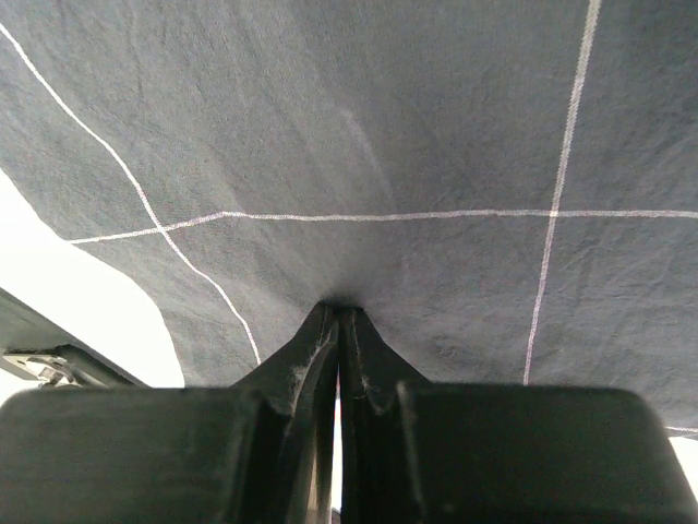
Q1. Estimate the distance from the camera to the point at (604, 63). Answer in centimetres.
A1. Roughly 6.8 cm.

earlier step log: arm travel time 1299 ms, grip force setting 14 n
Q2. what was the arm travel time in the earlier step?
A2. the arm travel time was 1299 ms.

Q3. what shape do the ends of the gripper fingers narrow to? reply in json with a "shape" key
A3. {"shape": "tapered point"}

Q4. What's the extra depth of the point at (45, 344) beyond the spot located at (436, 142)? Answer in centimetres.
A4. The point at (45, 344) is farther by 18.5 cm.

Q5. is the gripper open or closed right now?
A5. closed, or very nearly

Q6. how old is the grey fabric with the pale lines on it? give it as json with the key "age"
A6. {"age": "can't tell from the photo"}

